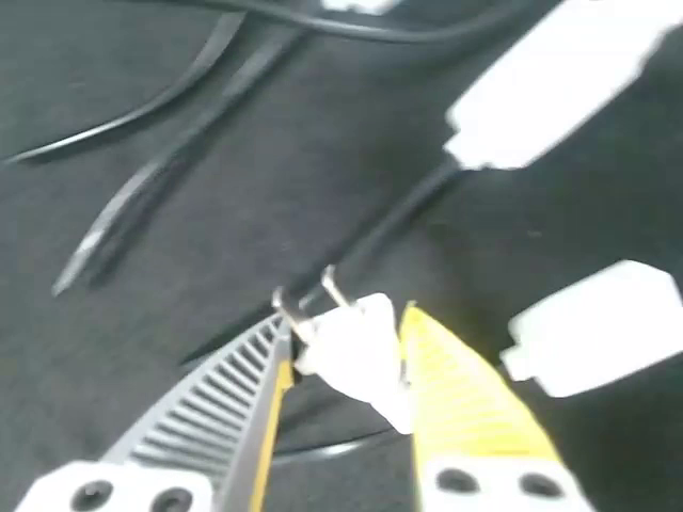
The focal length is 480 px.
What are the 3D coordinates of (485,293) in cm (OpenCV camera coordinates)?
(5.7, 1.6, 17.9)

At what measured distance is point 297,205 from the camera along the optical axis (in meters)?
0.176

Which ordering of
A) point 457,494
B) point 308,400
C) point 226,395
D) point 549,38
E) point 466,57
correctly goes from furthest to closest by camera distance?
1. point 308,400
2. point 466,57
3. point 549,38
4. point 226,395
5. point 457,494

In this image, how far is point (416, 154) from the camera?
0.565ft

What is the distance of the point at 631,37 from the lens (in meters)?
0.147

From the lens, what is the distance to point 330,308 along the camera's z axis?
0.181 meters

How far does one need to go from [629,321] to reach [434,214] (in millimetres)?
71

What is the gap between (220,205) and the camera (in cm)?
17.7

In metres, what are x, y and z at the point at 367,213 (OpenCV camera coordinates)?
(0.014, -0.013, 0.176)

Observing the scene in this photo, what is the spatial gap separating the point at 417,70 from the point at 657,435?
163 millimetres

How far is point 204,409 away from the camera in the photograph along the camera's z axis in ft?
0.300

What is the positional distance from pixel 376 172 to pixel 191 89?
71 millimetres

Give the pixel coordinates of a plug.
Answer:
(356,352)

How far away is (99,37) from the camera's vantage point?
0.171m

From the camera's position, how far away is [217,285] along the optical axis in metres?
0.182

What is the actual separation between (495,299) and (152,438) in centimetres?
13.3

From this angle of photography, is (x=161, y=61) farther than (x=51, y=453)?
No
